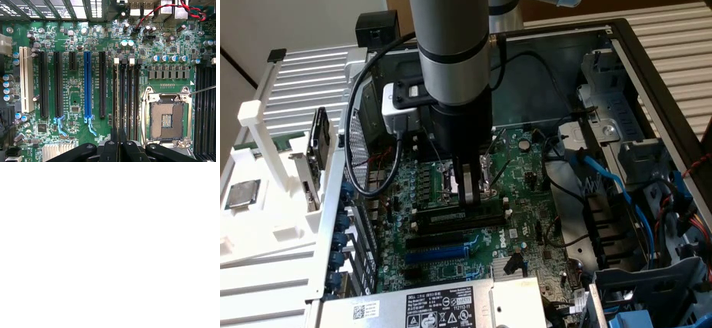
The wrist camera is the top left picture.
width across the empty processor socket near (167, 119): 1.9 in.
